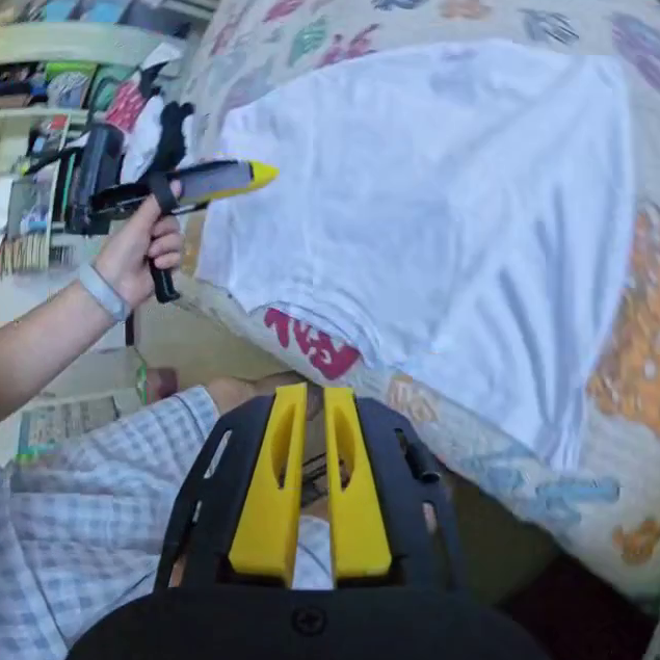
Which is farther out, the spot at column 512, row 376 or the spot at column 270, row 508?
the spot at column 512, row 376
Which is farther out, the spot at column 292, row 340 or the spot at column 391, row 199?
the spot at column 292, row 340
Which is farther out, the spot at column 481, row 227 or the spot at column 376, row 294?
the spot at column 376, row 294
